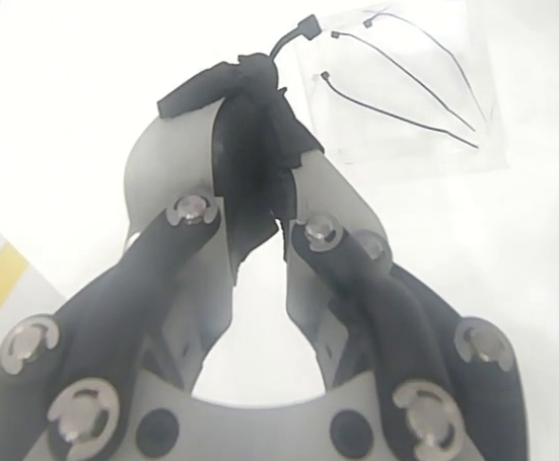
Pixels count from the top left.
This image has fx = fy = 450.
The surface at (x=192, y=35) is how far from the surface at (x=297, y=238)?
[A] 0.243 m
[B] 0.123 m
A
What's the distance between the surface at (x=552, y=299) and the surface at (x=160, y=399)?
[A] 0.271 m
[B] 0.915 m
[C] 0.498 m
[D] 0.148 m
A
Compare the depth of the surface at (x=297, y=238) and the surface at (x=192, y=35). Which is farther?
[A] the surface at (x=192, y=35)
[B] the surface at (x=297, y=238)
A
